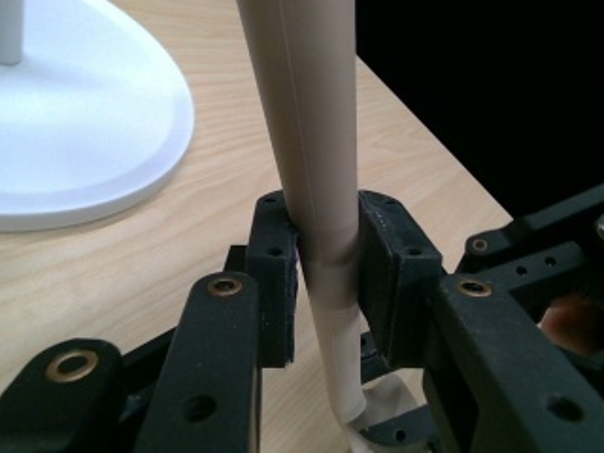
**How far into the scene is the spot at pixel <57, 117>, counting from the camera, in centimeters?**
Around 20.7 centimeters.

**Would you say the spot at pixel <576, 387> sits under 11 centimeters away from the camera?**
yes

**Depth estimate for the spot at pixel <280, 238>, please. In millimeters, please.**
I'd estimate 87 millimeters.

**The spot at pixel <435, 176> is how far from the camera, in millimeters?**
Roughly 434 millimeters.

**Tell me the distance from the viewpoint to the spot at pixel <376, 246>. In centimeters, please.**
Maybe 9.1 centimeters.

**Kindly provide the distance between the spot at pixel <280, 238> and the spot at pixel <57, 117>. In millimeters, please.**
Estimated: 179 millimeters.

